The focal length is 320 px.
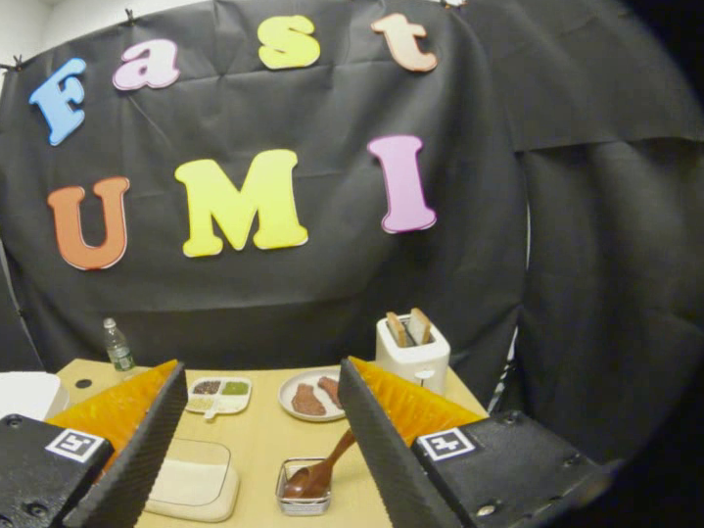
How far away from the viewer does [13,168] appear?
0.535 metres

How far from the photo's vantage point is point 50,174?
0.628 m

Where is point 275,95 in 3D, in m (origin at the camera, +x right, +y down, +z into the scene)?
(-0.201, -0.586, 0.825)

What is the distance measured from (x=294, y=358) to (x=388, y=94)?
3.233 feet

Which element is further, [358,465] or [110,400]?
[358,465]

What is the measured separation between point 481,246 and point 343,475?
2.763 feet

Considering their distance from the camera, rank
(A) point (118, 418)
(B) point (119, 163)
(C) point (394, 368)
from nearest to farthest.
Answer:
1. (A) point (118, 418)
2. (C) point (394, 368)
3. (B) point (119, 163)

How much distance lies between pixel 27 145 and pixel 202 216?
29.07 inches

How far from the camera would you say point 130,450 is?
5.9cm

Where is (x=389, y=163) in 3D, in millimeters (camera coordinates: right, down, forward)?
(123, -328, 890)

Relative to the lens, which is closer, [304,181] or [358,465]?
[358,465]

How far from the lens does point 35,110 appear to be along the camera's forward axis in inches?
20.75

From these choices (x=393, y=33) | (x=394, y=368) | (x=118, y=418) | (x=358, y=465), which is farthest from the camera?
(x=393, y=33)

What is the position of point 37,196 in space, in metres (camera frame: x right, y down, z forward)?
(-0.985, -0.240, 0.611)

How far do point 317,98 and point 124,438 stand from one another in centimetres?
101.9

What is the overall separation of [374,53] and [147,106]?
0.793 metres

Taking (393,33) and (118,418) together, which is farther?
(393,33)

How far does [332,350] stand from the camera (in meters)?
0.946

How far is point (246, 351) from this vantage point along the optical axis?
881mm

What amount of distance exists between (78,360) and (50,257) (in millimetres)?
416

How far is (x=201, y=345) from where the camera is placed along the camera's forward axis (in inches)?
33.32

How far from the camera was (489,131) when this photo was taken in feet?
3.077

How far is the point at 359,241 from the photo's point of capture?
2.978ft
